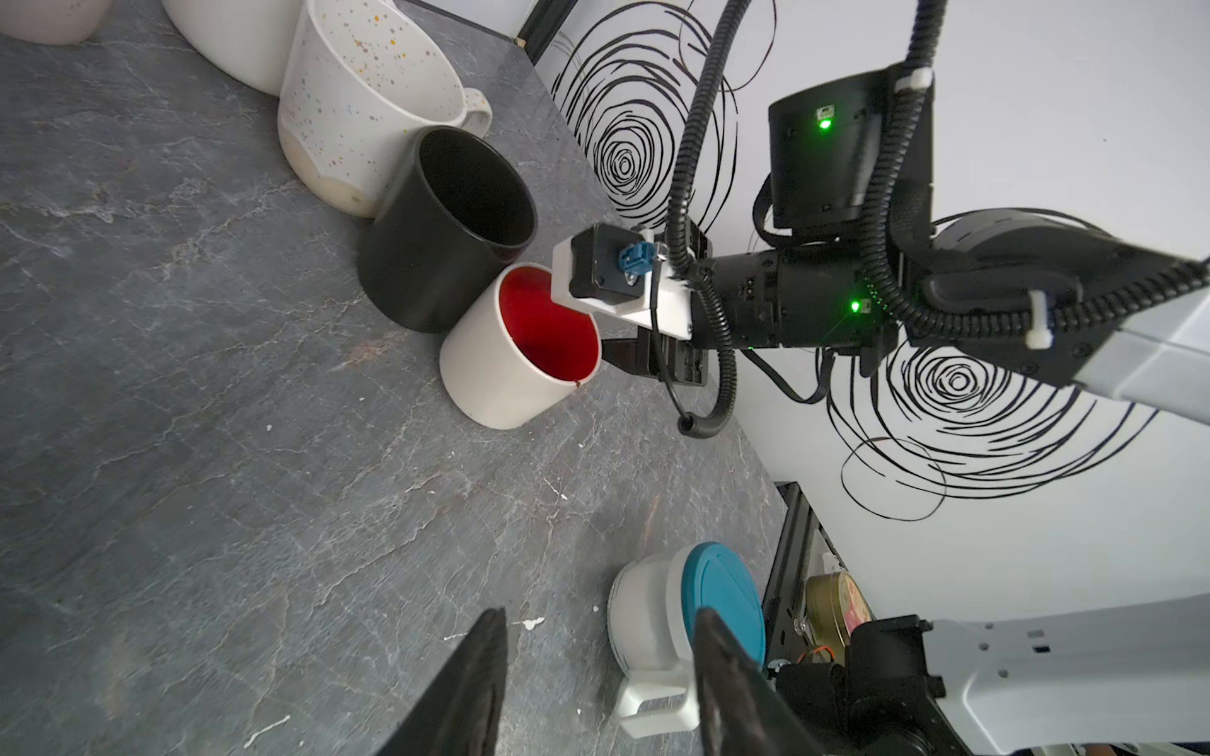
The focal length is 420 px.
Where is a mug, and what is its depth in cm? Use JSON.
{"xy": [342, 90], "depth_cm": 22.1}
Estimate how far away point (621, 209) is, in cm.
64.9
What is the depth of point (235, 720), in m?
0.167
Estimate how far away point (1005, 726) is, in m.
0.265
